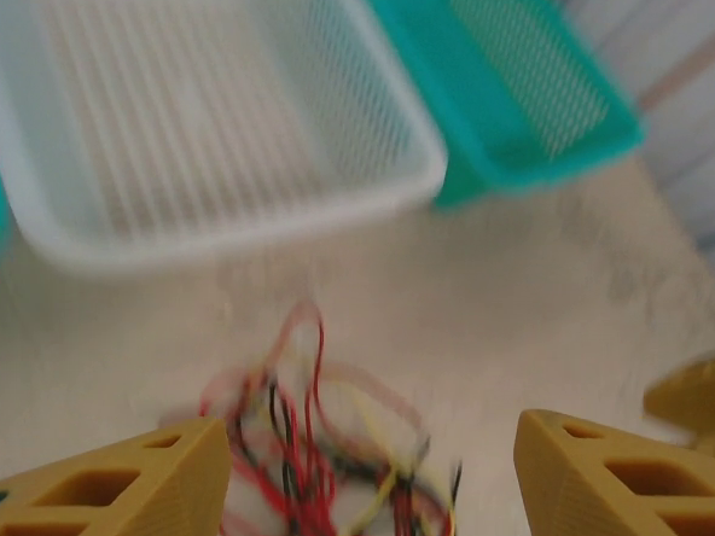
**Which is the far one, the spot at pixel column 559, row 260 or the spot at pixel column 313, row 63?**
spot at pixel column 559, row 260

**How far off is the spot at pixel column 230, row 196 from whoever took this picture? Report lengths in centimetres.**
37.5

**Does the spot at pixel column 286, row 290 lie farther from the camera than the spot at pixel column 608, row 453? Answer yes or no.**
Yes

